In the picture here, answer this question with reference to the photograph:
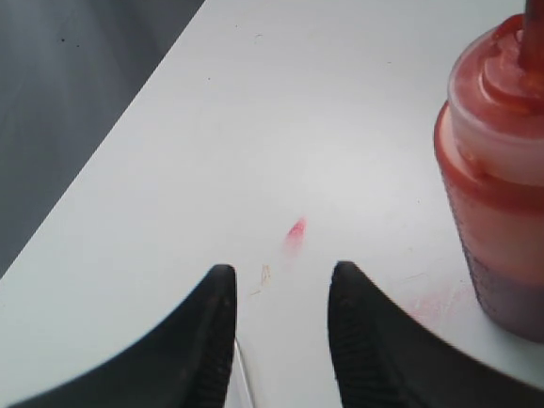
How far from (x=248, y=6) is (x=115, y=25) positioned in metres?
0.656

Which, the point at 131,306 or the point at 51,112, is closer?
the point at 131,306

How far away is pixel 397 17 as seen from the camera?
0.409m

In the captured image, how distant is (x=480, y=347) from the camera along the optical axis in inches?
10.15

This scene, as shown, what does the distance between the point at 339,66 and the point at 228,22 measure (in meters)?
0.185

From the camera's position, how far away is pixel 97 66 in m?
1.050

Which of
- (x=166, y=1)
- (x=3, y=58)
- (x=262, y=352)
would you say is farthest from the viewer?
(x=166, y=1)

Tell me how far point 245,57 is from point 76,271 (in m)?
0.271

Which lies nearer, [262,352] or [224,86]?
[262,352]

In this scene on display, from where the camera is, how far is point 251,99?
0.444 meters

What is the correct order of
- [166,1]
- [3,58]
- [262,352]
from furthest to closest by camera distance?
[166,1]
[3,58]
[262,352]

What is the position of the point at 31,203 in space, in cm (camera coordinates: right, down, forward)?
(-51.1, -0.1, 100.1)

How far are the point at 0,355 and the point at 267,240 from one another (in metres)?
0.286

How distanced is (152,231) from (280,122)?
15.1 centimetres

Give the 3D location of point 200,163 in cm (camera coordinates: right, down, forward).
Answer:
(-6.8, -3.8, 43.4)

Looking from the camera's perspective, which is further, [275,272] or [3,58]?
[3,58]

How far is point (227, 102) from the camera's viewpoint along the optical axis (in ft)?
1.509

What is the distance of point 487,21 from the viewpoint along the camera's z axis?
1.189 feet

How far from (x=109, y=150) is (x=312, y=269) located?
0.307m

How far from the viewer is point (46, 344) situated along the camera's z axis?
420 millimetres

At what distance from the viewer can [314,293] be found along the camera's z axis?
31.6 cm

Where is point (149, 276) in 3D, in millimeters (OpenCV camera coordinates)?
(-105, 62, 399)

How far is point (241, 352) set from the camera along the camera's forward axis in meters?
0.320
